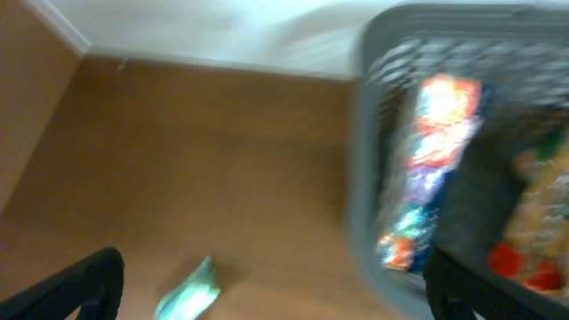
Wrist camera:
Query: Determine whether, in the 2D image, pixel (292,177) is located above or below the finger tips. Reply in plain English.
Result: In the 2D image, pixel (292,177) is above the finger tips.
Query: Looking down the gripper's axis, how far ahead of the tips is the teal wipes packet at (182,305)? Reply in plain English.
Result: Around 223 millimetres forward.
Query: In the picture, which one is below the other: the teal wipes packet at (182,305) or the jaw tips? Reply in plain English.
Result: In the picture, the teal wipes packet at (182,305) is below the jaw tips.
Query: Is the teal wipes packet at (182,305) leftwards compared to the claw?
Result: Yes.
